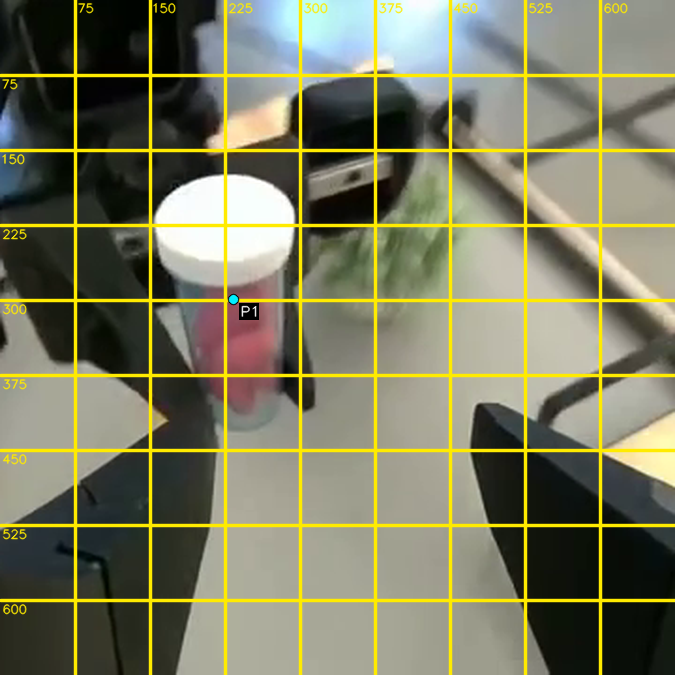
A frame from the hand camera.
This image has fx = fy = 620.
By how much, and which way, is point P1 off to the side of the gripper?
Left: 1 inch
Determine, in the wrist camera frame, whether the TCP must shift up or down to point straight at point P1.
Up
